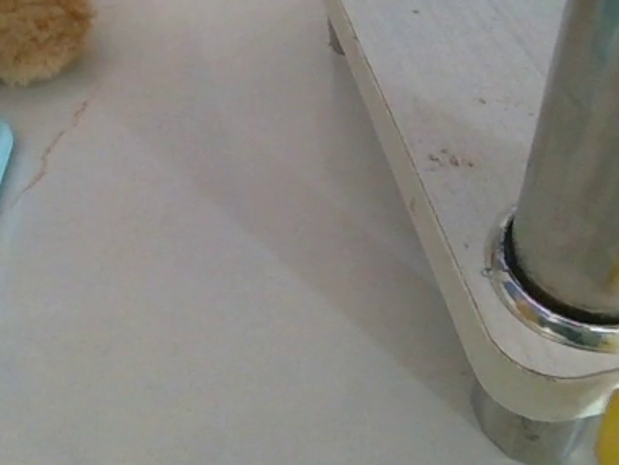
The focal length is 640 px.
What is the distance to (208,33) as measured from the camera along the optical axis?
0.880 ft

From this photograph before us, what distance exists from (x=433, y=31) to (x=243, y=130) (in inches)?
3.80

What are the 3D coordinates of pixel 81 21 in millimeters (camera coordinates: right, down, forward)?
(-89, -83, 240)

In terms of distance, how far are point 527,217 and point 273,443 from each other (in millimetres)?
91

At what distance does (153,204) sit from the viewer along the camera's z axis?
21.0cm

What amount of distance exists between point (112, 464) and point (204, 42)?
173 mm

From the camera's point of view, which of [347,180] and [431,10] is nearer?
[431,10]

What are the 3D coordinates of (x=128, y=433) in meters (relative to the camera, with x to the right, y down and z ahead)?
(-0.046, 0.051, 0.163)

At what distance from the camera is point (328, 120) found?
227 millimetres

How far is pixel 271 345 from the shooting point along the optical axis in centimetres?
17.5

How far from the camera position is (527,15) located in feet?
0.484

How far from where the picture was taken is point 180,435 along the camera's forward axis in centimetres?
16.2

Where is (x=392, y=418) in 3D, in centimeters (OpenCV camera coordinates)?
(2.0, 4.5, 16.0)

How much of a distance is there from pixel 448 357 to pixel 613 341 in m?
0.074

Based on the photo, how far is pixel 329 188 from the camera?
0.207 meters

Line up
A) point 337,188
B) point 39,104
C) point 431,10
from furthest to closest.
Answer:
point 39,104 → point 337,188 → point 431,10

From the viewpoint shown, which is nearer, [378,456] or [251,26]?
[378,456]

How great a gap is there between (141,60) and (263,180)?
9.1 centimetres

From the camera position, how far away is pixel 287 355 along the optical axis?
17.2 centimetres

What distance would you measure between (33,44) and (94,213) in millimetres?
78

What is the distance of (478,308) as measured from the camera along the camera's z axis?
0.106 m

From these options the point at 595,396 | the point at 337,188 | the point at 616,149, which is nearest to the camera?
the point at 616,149

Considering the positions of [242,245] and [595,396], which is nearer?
[595,396]
